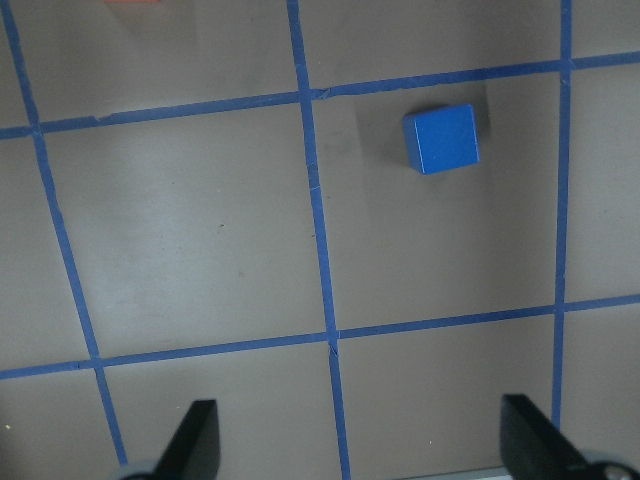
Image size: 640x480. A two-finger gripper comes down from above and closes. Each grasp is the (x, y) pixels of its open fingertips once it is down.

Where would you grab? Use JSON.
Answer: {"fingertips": [[421, 91], [458, 180]]}

